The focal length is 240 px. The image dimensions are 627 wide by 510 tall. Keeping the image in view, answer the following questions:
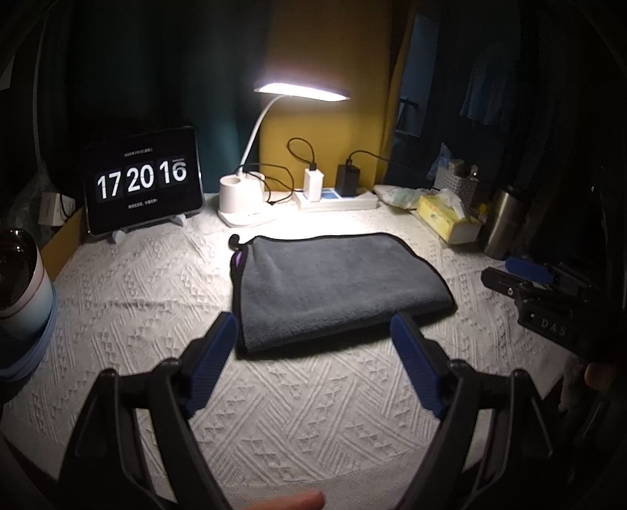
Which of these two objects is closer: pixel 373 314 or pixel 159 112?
pixel 373 314

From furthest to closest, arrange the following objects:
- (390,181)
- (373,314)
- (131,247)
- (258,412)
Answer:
(390,181) > (131,247) > (373,314) > (258,412)

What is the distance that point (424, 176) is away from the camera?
2.082ft

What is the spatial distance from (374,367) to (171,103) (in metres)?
0.578

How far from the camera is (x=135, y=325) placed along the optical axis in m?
0.225

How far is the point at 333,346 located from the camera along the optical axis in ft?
0.836

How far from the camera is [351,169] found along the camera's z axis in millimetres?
497

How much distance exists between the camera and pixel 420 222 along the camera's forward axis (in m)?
0.530

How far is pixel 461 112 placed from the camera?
1.504m

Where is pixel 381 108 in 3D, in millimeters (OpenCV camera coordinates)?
(150, -315, 438)

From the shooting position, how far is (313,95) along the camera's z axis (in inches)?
11.82

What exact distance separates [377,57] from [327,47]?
0.335ft

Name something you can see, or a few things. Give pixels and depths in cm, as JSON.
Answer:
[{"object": "lamp", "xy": [302, 88], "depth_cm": 26.0}]

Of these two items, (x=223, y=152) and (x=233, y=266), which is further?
(x=223, y=152)

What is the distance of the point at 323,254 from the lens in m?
0.378

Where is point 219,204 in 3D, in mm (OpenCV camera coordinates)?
(-185, -97, 448)

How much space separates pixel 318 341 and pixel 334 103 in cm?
44.7

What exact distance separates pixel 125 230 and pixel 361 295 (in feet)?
1.444
